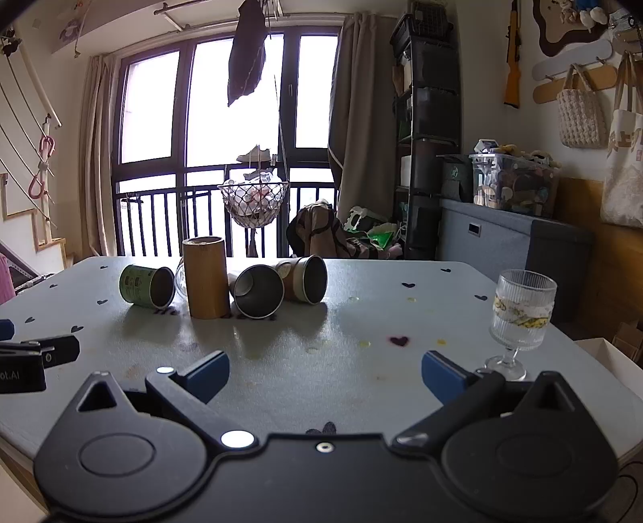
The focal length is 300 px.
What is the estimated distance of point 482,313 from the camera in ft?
1.565

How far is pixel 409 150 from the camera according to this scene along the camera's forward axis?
1.565 meters

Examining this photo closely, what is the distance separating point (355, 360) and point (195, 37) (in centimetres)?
268.9

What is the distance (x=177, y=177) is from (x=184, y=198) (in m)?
0.184

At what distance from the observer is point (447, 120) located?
132.5cm

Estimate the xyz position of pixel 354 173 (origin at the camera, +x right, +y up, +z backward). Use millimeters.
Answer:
(174, 696, -1893)

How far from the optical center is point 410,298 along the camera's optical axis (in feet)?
1.769

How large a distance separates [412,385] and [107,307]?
0.526 meters

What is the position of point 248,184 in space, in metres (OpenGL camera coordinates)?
(-0.388, 0.465, -1.390)

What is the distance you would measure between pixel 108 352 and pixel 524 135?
1760 mm

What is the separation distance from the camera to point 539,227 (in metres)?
0.743

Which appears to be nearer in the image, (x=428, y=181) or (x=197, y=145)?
(x=428, y=181)

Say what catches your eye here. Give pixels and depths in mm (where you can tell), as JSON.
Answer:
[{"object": "tan cup", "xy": [308, 280], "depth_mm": 499}, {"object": "ribbed stemmed glass", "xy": [521, 322]}, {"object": "storage box", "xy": [515, 185], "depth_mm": 904}, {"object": "green cup", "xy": [147, 286], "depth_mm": 424}, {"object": "tall bamboo cup", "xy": [206, 278], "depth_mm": 422}]

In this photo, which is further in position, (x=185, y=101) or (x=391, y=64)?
(x=185, y=101)

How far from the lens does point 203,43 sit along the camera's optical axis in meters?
1.712

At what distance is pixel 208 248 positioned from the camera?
1.362 feet

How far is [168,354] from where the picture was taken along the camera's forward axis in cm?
33.9
